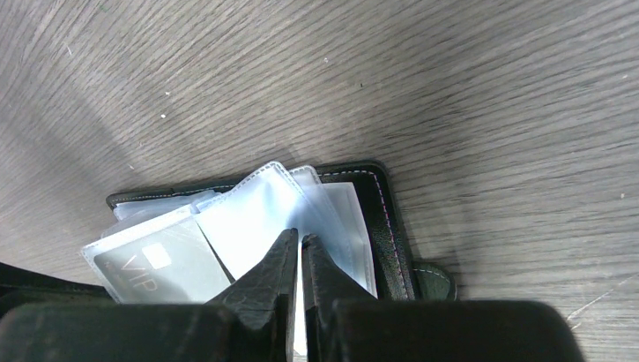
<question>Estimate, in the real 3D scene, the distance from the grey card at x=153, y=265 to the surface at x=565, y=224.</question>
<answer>Approx. 16.3cm.</answer>
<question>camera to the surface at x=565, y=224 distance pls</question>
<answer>Approx. 10.5cm.</answer>
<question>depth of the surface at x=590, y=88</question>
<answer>Approx. 8.7cm.</answer>
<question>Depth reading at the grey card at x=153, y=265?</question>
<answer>Approx. 17.5cm.</answer>
